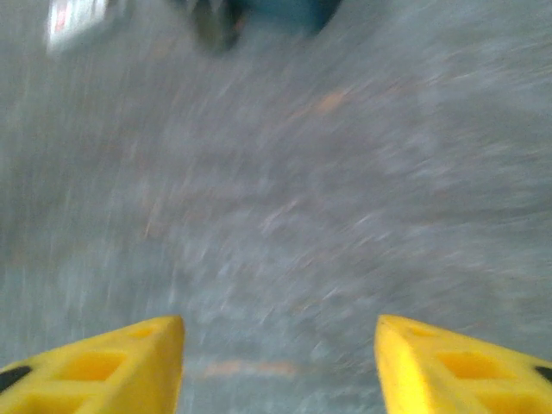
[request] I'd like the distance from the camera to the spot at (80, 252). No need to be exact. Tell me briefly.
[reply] Estimated at 25 cm.
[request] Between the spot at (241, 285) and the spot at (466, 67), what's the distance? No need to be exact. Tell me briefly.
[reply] Just about 19 cm.
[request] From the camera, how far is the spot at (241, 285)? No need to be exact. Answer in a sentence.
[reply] The depth is 21 cm.
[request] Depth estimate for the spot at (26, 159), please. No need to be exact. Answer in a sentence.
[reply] I'd estimate 30 cm.
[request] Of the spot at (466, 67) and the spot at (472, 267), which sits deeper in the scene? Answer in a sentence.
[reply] The spot at (466, 67) is further away.
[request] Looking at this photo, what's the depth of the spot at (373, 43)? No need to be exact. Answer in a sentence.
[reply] The spot at (373, 43) sits about 23 cm away.
